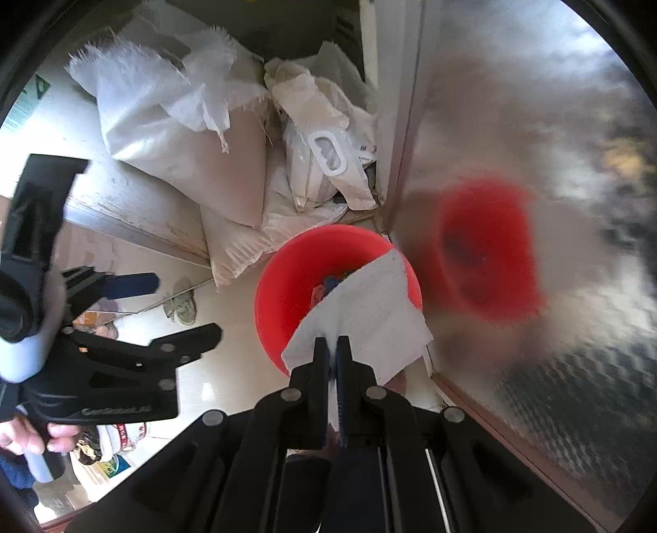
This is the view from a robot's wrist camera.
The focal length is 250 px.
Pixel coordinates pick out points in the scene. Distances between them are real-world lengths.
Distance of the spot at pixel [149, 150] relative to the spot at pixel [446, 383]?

About 21.8 in.

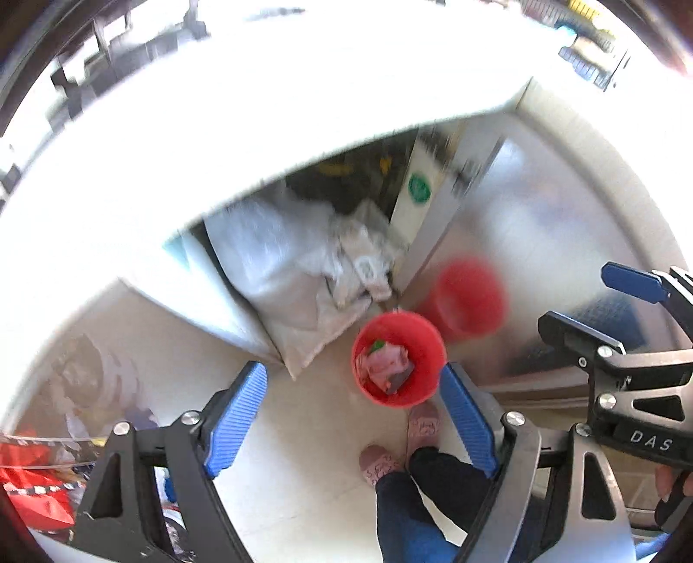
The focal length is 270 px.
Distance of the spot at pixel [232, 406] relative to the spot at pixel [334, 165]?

About 17.7 in.

